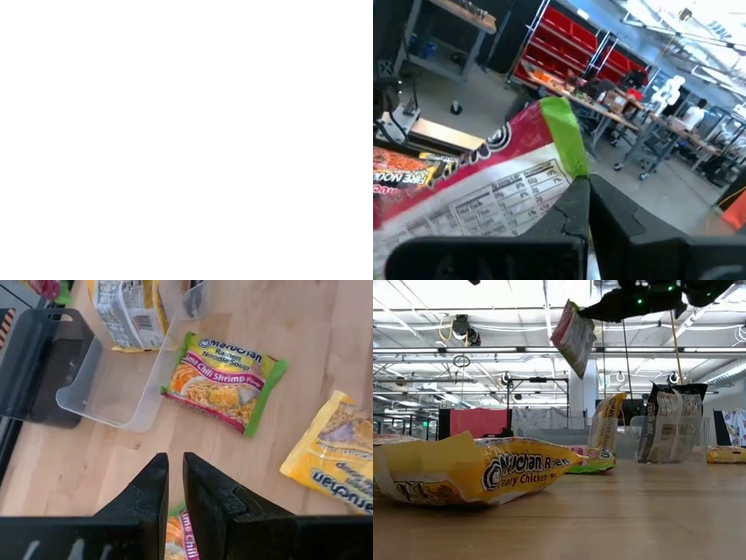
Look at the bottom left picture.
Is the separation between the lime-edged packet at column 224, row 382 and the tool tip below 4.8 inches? No.
